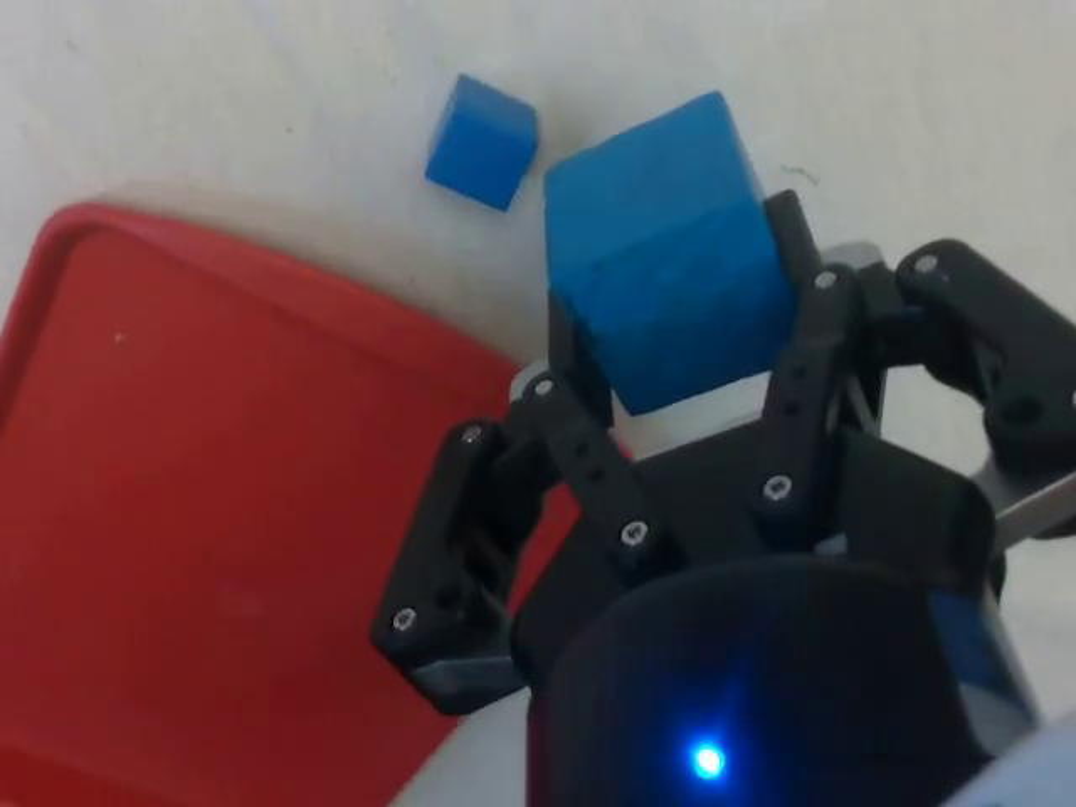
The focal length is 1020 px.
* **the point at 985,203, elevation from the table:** 0.0 in
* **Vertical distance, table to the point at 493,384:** 1.2 in
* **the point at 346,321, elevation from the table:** 1.2 in
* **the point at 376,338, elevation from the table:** 1.2 in
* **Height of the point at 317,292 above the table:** 1.1 in
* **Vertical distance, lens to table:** 13.6 in
